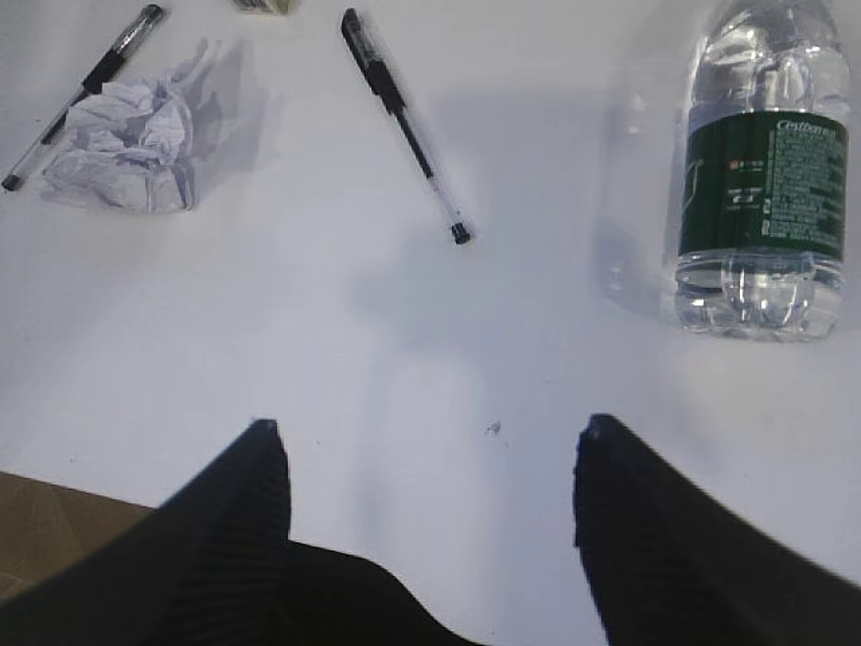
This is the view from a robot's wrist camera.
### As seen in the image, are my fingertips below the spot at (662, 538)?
No.

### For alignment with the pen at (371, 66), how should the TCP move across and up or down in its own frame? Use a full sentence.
Depth aside, aligning with the pen at (371, 66) needs a move of 2.4 centimetres to the left and 3.9 centimetres up.

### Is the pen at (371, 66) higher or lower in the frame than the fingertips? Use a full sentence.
The pen at (371, 66) is higher in the frame.

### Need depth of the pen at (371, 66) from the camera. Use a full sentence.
The range from the camera to the pen at (371, 66) is 36.3 centimetres.

